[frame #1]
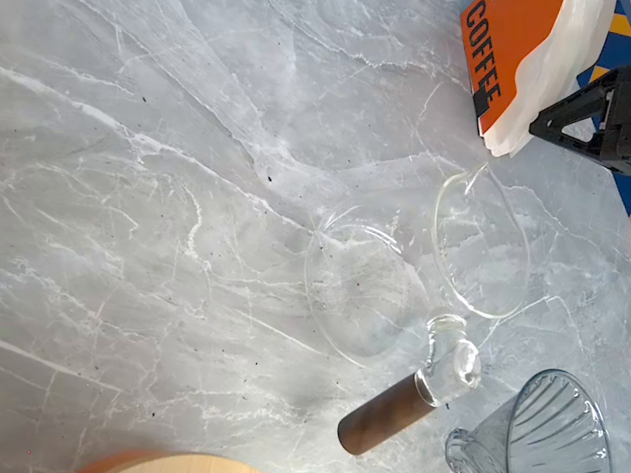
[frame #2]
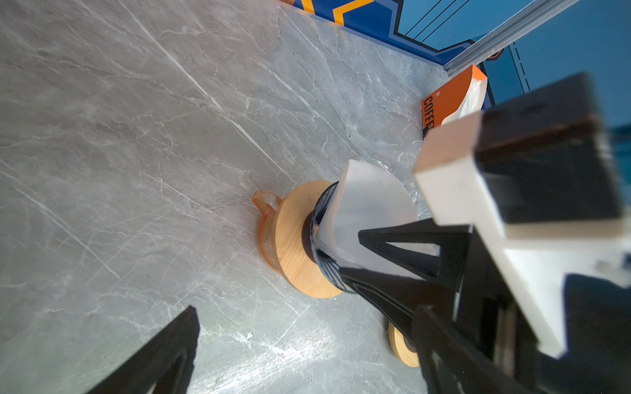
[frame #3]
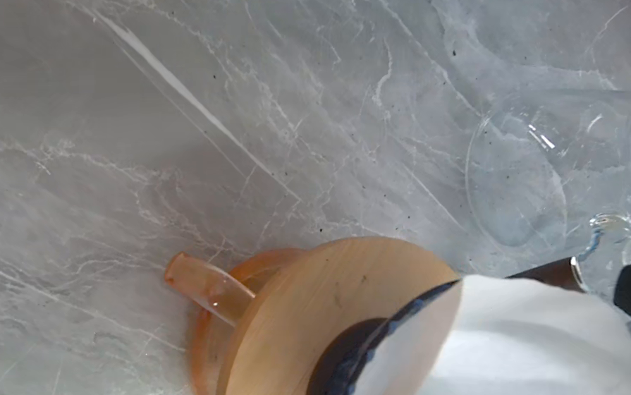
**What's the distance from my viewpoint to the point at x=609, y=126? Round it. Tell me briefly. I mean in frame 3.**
About 0.42 meters.

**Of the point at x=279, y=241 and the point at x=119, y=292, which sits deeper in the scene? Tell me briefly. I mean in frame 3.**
Looks like the point at x=279, y=241.

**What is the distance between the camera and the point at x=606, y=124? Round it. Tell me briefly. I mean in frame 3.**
The point at x=606, y=124 sits about 0.42 meters away.

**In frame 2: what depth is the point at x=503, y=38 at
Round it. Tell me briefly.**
The depth is 0.63 meters.

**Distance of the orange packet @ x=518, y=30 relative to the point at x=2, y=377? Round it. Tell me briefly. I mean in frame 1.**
approx 0.45 meters

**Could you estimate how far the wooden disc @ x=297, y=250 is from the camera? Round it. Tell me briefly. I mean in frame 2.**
0.23 meters.

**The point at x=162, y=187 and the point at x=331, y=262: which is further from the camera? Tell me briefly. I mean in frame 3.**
The point at x=162, y=187.

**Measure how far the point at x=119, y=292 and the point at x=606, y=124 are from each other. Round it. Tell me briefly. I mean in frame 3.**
Looks like 0.41 meters.

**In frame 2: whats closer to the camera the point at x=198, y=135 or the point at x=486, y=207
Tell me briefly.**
That would be the point at x=486, y=207.

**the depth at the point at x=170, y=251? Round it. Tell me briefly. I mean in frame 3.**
Maybe 0.25 meters.

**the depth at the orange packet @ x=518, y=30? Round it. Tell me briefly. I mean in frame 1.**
Around 0.43 meters.

